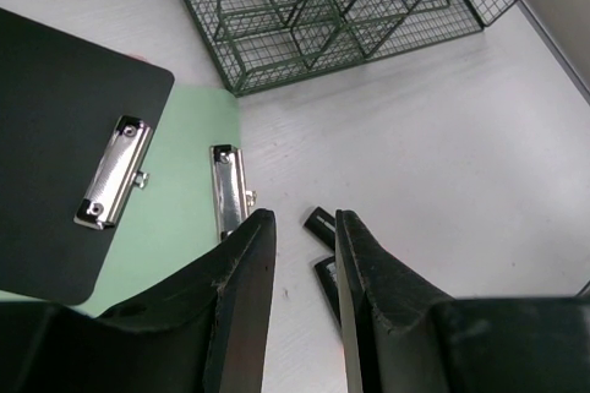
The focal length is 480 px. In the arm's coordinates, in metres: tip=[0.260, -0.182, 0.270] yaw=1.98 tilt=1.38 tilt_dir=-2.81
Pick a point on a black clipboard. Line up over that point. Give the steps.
Black clipboard: pixel (29, 98)
Spot straight below the gripper: (183, 331)
Gap right in the picture ≈ -0.145 m
Gap up in the picture ≈ 0.171 m
Picture right, in the arm's axes = (cos(yaw), sin(yaw)) = (cos(1.98), sin(1.98)) = (-0.398, 0.917)
Picture up, in the arm's axes = (-sin(yaw), cos(yaw)) = (-0.917, -0.398)
Move = gap right · picture right + gap up · picture up = -0.145 · (-0.398, 0.917) + 0.171 · (-0.917, -0.398) = (-0.099, -0.201) m
Goal = tip + move = (0.260, -0.182) + (-0.099, -0.201) = (0.161, -0.383) m
Distance to move = √((-0.099)² + (-0.201)²) = 0.224 m
Already lined up (within 0.02 m)? 0.224 ≥ 0.02, so no
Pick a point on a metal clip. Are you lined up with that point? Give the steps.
Metal clip: pixel (119, 172)
Spot straight below the gripper: (183, 331)
Gap right in the picture ≈ -0.067 m
Gap up in the picture ≈ 0.119 m
Picture right, in the arm's axes = (cos(yaw), sin(yaw)) = (cos(1.98), sin(1.98)) = (-0.398, 0.917)
Picture up, in the arm's axes = (-sin(yaw), cos(yaw)) = (-0.917, -0.398)
Move = gap right · picture right + gap up · picture up = -0.067 · (-0.398, 0.917) + 0.119 · (-0.917, -0.398) = (-0.082, -0.109) m
Goal = tip + move = (0.260, -0.182) + (-0.082, -0.109) = (0.178, -0.291) m
Distance to move = √((-0.082)² + (-0.109)²) = 0.136 m
Lined up (within 0.02 m)? 0.136 ≥ 0.02, so no
